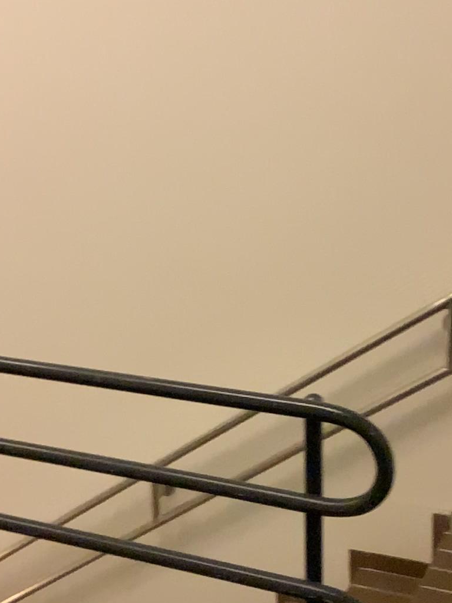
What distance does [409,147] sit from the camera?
264 centimetres

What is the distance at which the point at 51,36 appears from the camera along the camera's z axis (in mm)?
3063

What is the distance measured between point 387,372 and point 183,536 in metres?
0.96

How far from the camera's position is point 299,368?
2.99m

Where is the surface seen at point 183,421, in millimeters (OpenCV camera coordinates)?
(-148, 423, 3313)

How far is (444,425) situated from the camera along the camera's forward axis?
2821mm

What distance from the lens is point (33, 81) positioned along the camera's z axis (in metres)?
3.14

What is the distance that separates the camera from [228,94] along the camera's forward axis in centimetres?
284

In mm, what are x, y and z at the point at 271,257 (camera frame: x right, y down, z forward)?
(144, -135, 2931)

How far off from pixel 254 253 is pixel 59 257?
0.75 m

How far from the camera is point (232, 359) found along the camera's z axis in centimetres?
310

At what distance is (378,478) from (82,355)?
5.13 ft

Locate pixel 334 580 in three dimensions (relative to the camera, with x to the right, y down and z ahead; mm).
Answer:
(351, 907, 3029)

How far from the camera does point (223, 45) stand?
281cm

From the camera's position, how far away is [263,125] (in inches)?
111
